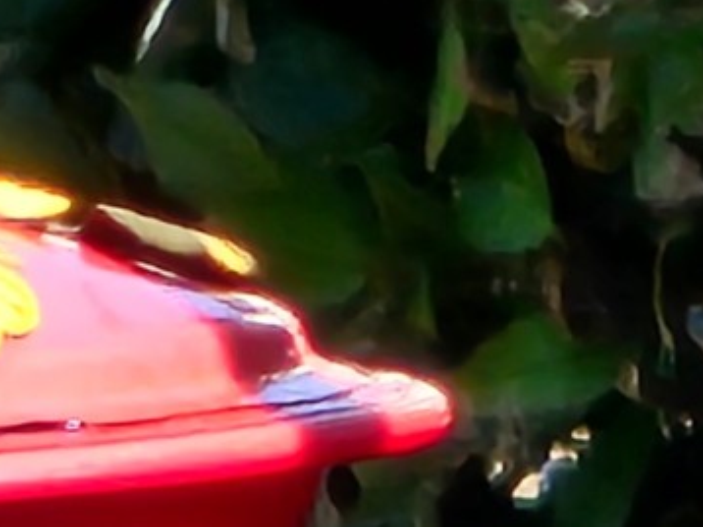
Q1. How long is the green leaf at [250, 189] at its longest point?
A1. Approximately 4.1 centimetres

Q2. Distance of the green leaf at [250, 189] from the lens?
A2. Approximately 49.6 centimetres

